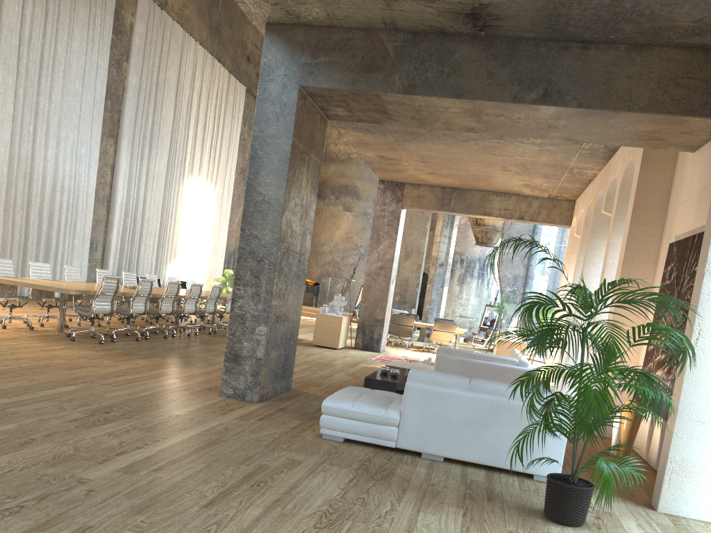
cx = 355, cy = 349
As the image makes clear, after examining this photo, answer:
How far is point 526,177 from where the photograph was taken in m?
11.3

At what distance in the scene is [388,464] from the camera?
15.7ft

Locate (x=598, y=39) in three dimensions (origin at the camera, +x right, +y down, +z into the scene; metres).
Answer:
(2.18, -2.78, 5.48)

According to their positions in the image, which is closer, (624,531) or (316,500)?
(316,500)

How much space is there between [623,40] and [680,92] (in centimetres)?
69

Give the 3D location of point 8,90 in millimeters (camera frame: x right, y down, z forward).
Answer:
(-7408, -5522, 13034)

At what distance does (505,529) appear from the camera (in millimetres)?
3748

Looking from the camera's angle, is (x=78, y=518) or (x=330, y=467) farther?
(x=330, y=467)

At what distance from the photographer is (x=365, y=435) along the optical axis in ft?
17.2

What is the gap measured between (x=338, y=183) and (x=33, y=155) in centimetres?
1535

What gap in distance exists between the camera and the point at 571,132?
6340 mm

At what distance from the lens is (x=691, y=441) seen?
177 inches

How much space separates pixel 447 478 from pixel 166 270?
1774 centimetres

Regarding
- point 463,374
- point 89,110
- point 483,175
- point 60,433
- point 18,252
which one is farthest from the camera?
point 89,110

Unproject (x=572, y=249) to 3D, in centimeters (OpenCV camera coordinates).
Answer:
(462, -212, 1300)

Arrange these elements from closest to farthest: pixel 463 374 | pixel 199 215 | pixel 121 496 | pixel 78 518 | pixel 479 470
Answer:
pixel 78 518, pixel 121 496, pixel 479 470, pixel 463 374, pixel 199 215

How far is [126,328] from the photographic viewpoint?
398 inches

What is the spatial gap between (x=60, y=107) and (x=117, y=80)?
272 cm

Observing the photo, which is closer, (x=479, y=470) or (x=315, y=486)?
(x=315, y=486)

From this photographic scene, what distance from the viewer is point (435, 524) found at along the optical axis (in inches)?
144

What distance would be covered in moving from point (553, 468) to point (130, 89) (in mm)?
16693

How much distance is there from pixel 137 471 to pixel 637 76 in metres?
5.32

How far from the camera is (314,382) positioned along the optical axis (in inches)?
330
